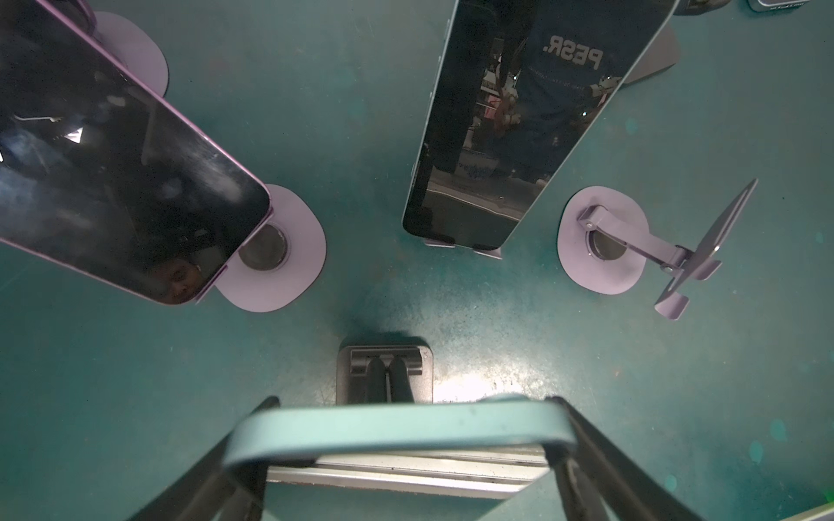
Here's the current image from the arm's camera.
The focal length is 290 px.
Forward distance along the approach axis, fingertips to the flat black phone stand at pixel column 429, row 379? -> 92 mm in the pointing direction.
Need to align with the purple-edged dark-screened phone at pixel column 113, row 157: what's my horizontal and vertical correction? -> I'd say 112 mm left and 67 mm up.
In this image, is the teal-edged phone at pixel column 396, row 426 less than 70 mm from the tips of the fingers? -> Yes.
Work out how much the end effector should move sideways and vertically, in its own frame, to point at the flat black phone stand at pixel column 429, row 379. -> Move the gripper 15 mm right and 90 mm down.
